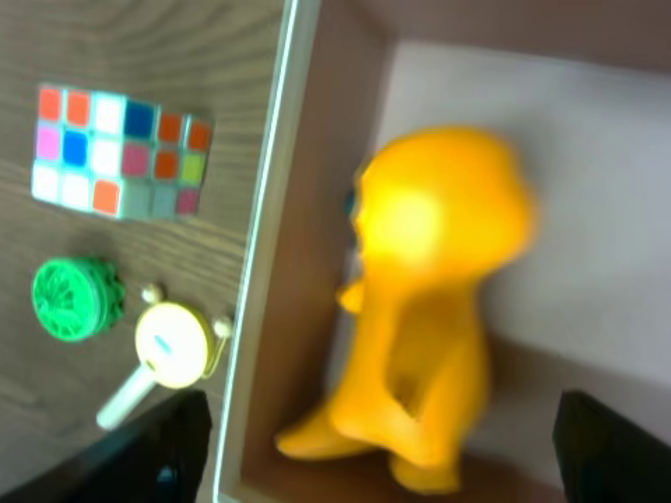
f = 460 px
Prompt: Estimate the distance from the camera to the point at (162, 333). Report lengths in centimetres. A rough figure will do. Leave out the unit.
Response: 28

Prompt: How far does the camera sit from the point at (305, 315)? Report lengths in centimetres. A rough figure will do. Leave out the unit.
Response: 19

Prompt: Taking depth into account, what's the distance between the point at (496, 334) and the point at (531, 481)? Report lengths in centimetres. A rough figure will do. Leave out the unit.
Response: 7

Prompt: Depth of the point at (628, 309) from the viewer? Report lengths in centimetres. A rough figure will do. Leave out the unit.
Response: 18

Prompt: Pick the nearer of the point at (531, 481) and the point at (276, 482).
Response: point at (276, 482)

Prompt: Estimate how far from the lens the point at (661, 180) is. Report lengths in centimetres. A rough figure will do. Leave out the unit.
Response: 17

Prompt: The point at (661, 180) and the point at (305, 315): distance? Report lengths in centimetres. A rough figure will do. Leave out the unit.
Response: 16

